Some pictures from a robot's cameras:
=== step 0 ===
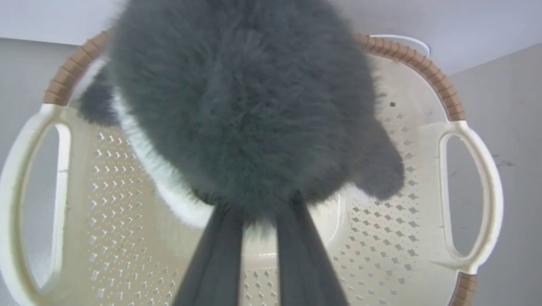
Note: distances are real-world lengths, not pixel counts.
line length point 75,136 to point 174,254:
17.5 cm.
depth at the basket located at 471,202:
38.0 cm.
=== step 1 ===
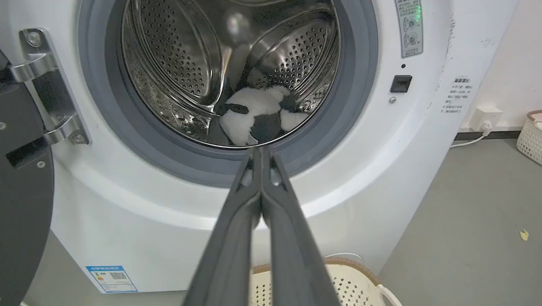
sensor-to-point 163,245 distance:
42.9 cm.
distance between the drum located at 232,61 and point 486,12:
53.3 cm.
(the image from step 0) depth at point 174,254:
27.4 cm.
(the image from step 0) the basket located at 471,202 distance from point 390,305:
26.0 cm.
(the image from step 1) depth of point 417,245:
67.5 cm.
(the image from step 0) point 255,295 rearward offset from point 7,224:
15.1 cm.
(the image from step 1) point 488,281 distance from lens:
60.4 cm.
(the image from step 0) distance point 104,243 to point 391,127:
28.1 cm.
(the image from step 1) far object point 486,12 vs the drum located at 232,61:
The drum located at 232,61.
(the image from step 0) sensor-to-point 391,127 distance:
26.4 cm.
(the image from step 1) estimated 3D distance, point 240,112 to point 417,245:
58.6 cm.
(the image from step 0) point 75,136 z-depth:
14.8 cm.
